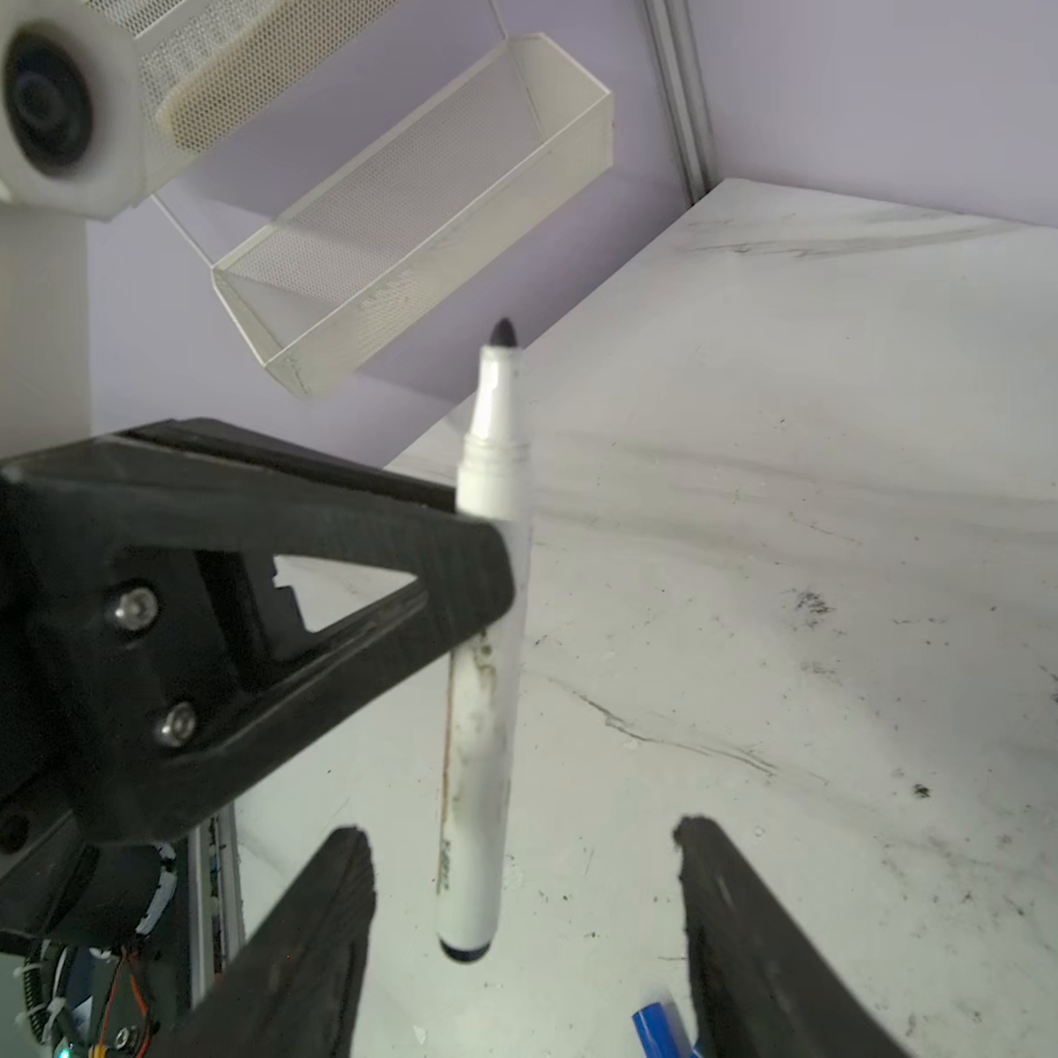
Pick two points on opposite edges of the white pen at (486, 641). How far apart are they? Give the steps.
Real span ~ 11.6 cm
Edges: (472, 960), (502, 320)
Span in the image = sqrt((502 - 472)**2 + (960 - 320)**2) = 641 px
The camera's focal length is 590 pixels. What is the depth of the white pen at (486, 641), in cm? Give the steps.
Distance from the camera = focal length * real span / span in the image = 590 * 11.6 / 641 = 10.7 cm
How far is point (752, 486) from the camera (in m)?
0.402
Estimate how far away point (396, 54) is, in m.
0.498
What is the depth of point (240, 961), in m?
0.067
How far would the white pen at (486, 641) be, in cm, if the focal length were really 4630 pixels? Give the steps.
Distance from the camera = focal length * real span / span in the image = 4630 * 11.6 / 641 = 83.8 cm
